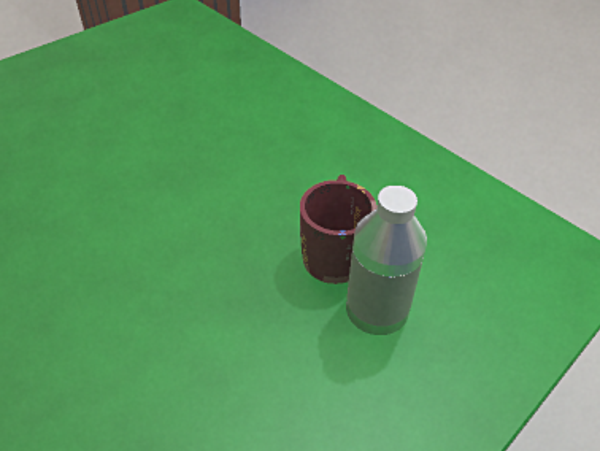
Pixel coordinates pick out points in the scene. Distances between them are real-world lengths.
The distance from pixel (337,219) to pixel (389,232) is 14.8 cm.
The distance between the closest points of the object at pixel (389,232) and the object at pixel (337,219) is 0.6 cm.
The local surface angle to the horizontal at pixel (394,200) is 1°.
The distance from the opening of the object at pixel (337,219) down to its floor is 7.3 cm.
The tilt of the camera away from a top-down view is 43°.
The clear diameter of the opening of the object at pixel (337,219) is 6.3 cm.
